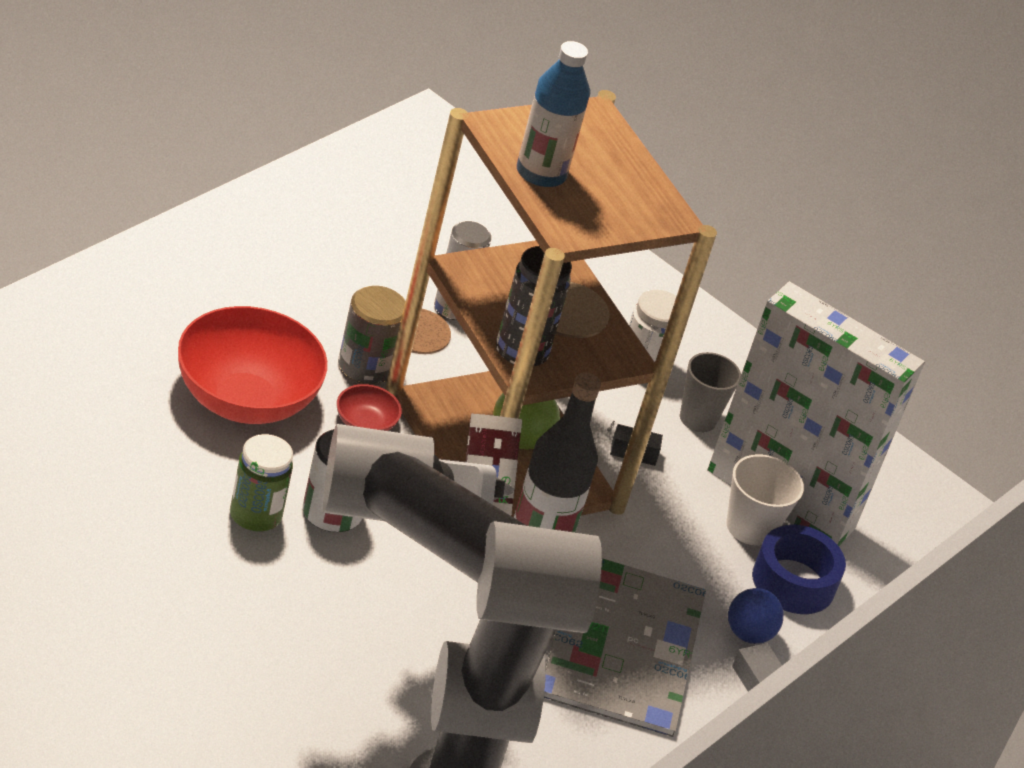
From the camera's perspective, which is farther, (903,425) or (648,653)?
(903,425)

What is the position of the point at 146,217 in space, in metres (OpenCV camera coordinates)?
(-0.637, -0.290, 4.578)

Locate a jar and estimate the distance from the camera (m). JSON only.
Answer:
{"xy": [262, 483], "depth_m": 3.067}

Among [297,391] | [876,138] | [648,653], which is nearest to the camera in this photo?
[648,653]

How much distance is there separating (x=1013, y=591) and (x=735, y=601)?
328 millimetres

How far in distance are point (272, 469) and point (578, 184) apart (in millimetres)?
486

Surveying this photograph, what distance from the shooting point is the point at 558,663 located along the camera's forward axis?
305.6 cm

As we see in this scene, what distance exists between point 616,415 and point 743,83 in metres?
1.985

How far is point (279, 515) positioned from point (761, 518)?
1.958 ft

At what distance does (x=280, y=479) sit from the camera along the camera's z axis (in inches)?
120.96

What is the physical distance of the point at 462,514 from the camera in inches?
102.80

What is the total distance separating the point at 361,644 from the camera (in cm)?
303.0

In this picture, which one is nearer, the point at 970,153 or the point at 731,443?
the point at 731,443

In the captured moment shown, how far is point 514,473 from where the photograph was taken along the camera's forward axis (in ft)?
9.729

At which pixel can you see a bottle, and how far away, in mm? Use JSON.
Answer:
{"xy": [555, 119], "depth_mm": 2922}

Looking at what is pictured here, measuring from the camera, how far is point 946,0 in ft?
18.557

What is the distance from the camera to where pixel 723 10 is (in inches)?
214.40

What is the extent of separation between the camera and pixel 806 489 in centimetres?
328.8

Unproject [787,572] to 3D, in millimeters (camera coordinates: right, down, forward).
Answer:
(335, 229, 3193)
